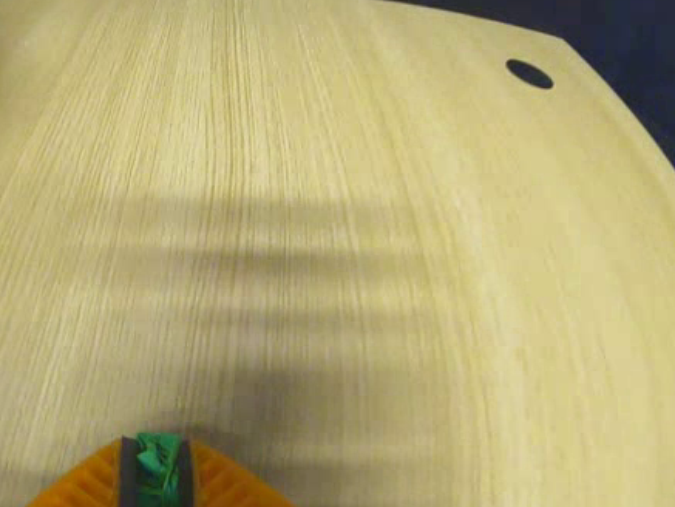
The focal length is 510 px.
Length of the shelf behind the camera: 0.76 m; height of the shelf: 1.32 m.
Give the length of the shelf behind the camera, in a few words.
0.76 m
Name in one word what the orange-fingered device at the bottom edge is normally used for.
Gripping
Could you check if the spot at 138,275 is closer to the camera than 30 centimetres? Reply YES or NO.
YES
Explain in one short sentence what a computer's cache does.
It keeps frequently used data close at hand so it can be accessed faster.
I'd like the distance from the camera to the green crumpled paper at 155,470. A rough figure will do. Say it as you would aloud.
Twelve centimetres
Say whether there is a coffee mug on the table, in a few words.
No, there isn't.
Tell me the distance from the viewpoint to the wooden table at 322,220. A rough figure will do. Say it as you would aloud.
Twenty-three centimetres
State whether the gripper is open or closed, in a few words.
Closed on something green
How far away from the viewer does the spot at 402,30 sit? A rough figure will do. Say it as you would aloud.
Thirty-nine centimetres
